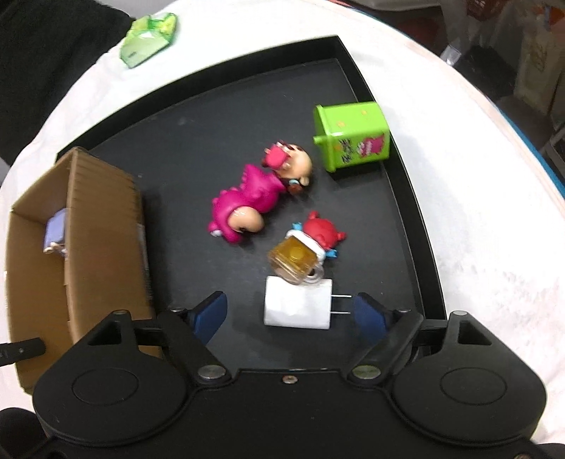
Q: Does the point at column 481, row 317 appear deeper in the image than the point at column 215, row 159?
a) Yes
b) No
A: b
Q: Does the point at column 476, row 84 appear deeper in the image than the point at column 168, row 125?
a) No
b) Yes
A: b
Q: Does the point at column 232, row 162 appear deeper in the image than the point at column 295, row 271?
a) Yes
b) No
A: a
Q: Please report the distance between the lens and the point at column 399, row 55.
a) 14.5 cm
b) 24.1 cm
A: b
